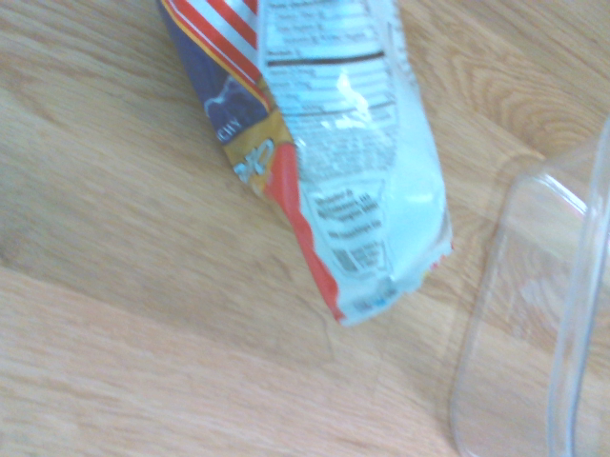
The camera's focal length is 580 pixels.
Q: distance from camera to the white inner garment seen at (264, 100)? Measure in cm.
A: I'd need a view that shows the white inner garment, and this one doesn't.
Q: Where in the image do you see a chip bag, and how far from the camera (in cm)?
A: (333, 161), 20.5 cm
